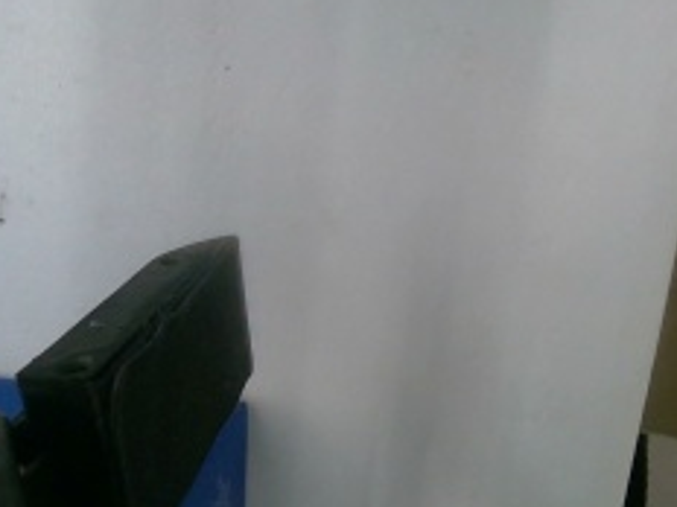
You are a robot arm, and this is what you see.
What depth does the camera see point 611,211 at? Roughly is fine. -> 20 centimetres
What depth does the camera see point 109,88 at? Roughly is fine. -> 21 centimetres
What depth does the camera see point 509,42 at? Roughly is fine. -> 19 centimetres
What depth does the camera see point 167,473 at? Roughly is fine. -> 8 centimetres
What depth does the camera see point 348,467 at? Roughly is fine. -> 22 centimetres
